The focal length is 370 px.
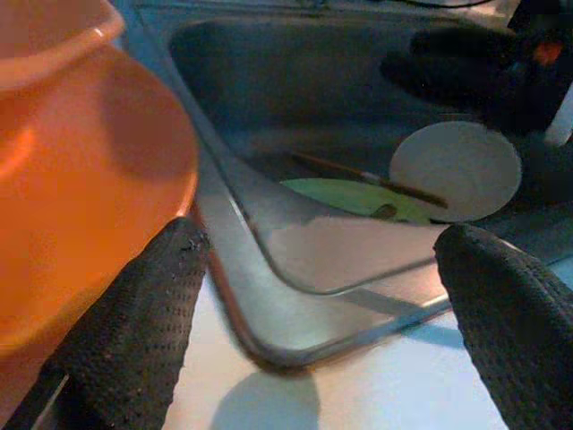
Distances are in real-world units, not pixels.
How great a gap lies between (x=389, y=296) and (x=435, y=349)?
2.6cm

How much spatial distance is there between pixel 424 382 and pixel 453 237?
68 millimetres

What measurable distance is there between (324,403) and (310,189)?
33.7 centimetres

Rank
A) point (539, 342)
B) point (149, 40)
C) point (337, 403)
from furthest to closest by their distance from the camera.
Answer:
point (149, 40)
point (337, 403)
point (539, 342)

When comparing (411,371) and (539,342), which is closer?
(539,342)

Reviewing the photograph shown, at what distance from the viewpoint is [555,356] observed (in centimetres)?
6.1

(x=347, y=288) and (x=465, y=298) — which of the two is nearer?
(x=465, y=298)

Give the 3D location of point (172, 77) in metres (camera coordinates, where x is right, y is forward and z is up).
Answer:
(-0.088, 0.275, 0.106)

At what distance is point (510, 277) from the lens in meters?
0.073

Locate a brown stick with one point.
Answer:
(366, 175)

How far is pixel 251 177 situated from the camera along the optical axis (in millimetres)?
198

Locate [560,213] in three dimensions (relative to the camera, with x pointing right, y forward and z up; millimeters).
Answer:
(169, 226, 3)

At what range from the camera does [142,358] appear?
0.063 m

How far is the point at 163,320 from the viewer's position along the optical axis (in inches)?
2.76

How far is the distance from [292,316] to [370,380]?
0.035m

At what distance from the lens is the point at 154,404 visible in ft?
0.220

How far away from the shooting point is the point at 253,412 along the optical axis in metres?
0.116

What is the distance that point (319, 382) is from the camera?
12.6 cm
